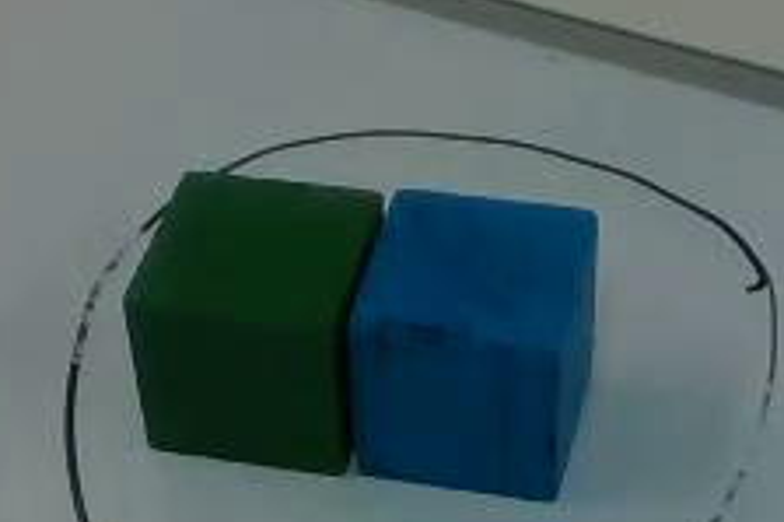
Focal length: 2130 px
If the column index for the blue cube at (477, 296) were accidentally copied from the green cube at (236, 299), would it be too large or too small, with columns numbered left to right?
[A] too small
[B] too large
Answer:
[A]
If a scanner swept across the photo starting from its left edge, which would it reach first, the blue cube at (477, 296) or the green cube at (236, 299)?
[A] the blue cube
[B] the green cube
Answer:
[B]
